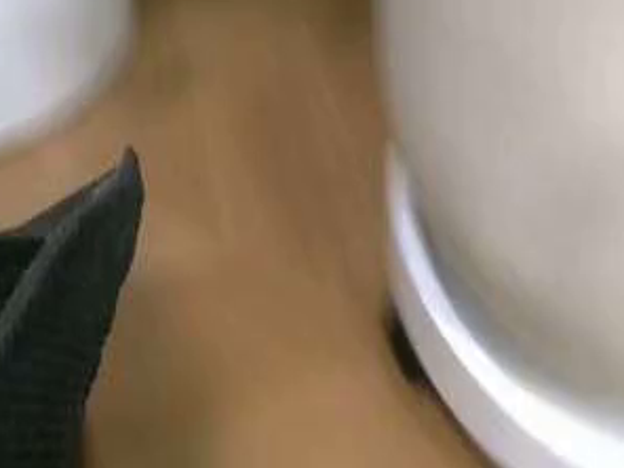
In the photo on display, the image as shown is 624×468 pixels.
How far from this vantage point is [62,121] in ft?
2.60

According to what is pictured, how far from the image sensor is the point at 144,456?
550mm

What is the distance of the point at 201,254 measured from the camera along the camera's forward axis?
0.66m

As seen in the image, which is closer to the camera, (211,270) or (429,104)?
(429,104)

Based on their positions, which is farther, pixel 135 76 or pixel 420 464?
pixel 135 76

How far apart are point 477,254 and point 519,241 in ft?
0.13

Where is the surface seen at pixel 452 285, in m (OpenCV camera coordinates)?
(0.094, 0.025, 0.448)

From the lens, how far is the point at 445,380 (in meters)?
0.46

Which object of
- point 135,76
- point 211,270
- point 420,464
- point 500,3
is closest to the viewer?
point 500,3

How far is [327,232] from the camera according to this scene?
662mm

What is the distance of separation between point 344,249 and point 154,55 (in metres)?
0.36

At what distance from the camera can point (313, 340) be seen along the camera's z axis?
59.3 centimetres

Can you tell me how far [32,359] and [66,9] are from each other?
71.6 cm

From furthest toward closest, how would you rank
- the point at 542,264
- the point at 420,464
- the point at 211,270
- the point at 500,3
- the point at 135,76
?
the point at 135,76, the point at 211,270, the point at 420,464, the point at 542,264, the point at 500,3

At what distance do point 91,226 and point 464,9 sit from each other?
9.82 inches

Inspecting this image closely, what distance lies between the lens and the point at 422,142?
394 mm

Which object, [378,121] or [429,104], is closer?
[429,104]

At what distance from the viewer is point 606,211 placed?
29.7cm

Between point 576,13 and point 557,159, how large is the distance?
0.186 feet

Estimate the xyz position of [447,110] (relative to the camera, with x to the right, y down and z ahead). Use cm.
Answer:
(7.3, -4.9, 35.5)

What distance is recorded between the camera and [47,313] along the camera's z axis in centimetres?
9.1

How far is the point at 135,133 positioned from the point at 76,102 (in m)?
0.08

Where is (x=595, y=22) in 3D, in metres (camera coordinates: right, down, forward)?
(0.113, -0.063, 0.257)
